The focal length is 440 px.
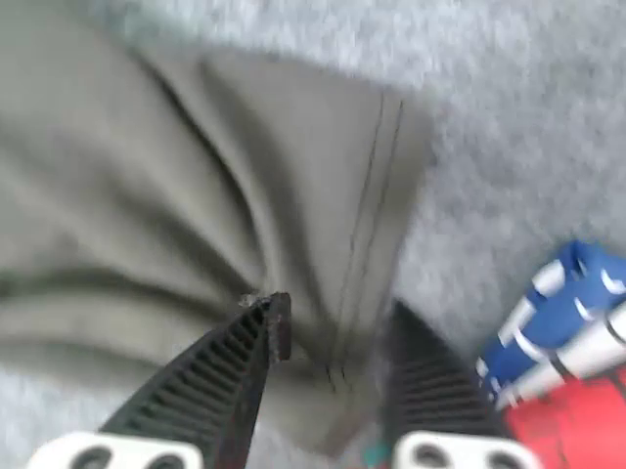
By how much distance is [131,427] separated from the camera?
7.9 centimetres

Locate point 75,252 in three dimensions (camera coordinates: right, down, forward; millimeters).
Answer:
(-93, 7, 166)

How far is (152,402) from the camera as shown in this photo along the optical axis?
3.35 inches

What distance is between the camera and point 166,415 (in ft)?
0.27

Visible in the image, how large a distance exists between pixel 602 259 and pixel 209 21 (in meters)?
0.17

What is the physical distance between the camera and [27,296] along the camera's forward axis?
171mm

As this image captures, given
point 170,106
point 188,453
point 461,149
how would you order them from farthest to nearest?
point 461,149
point 170,106
point 188,453

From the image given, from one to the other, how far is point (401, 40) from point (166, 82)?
0.279ft

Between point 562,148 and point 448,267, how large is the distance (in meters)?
0.07

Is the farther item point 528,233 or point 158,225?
point 528,233

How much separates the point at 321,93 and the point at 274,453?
0.566 ft

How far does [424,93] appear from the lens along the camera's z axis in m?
0.17

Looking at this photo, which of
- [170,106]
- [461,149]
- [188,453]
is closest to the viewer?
[188,453]

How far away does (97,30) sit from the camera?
0.488ft

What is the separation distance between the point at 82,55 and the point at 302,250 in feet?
0.33

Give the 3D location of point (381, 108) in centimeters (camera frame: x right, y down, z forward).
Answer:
(2.2, -4.7, 16.4)

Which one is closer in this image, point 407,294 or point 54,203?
point 54,203

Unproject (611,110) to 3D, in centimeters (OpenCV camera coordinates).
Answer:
(11.4, -4.9, 17.3)

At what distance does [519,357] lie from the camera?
181 mm

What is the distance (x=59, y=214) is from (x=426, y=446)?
148 millimetres

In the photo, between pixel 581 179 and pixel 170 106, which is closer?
pixel 170 106

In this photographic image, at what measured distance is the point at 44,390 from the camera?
20.3 centimetres

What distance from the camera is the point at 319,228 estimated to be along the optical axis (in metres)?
0.17
